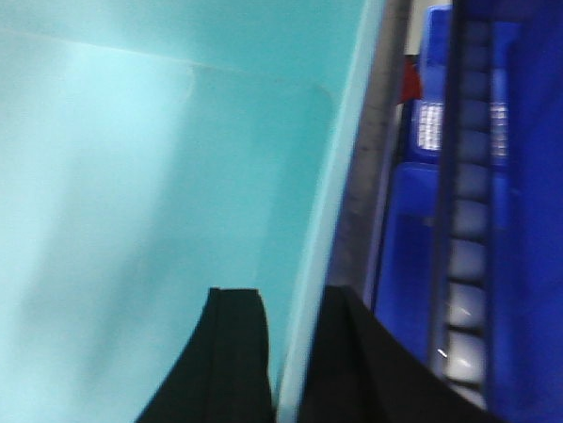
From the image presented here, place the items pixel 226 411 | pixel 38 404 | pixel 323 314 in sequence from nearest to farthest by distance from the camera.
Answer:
pixel 226 411
pixel 323 314
pixel 38 404

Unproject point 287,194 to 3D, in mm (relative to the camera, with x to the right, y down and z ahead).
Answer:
(3, -8, 209)

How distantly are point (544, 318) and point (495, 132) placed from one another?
0.184m

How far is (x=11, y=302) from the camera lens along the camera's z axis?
0.203m

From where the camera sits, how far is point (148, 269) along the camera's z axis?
20.6 centimetres

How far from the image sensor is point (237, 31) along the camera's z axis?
0.689 ft

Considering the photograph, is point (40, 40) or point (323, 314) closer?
point (323, 314)

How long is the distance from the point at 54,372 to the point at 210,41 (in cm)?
16.0

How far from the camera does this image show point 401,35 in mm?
408

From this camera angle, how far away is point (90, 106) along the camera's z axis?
214mm

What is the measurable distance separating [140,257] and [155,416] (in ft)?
0.470

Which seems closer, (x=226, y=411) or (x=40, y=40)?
(x=226, y=411)

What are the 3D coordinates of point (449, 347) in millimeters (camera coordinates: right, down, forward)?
(112, 91, 319)

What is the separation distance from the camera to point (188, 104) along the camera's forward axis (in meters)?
0.216

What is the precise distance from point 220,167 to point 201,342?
0.415 feet

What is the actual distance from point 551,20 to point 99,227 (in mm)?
376

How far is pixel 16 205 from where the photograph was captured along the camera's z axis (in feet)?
0.671

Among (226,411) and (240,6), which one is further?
(240,6)

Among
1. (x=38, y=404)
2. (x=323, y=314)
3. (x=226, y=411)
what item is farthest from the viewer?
(x=38, y=404)

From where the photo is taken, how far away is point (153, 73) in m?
0.221

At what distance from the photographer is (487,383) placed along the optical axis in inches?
12.09

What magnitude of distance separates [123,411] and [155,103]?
13.5 centimetres

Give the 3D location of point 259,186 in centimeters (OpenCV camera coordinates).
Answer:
(-1.0, -1.1, 20.8)
